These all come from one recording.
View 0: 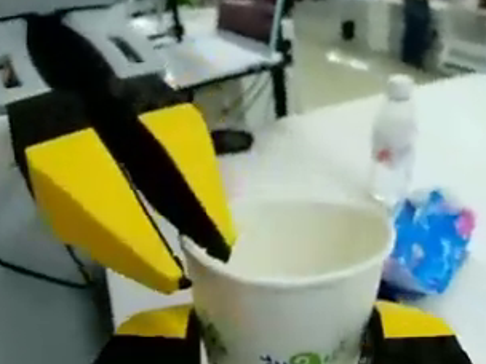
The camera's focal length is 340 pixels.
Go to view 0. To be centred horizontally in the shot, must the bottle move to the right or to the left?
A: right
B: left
B

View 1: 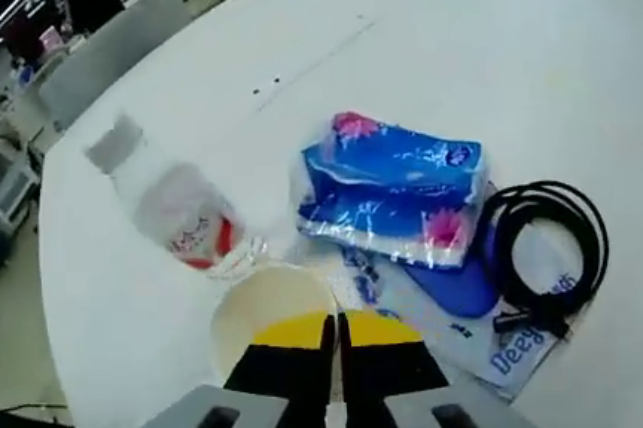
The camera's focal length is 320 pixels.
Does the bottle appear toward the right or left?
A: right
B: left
B

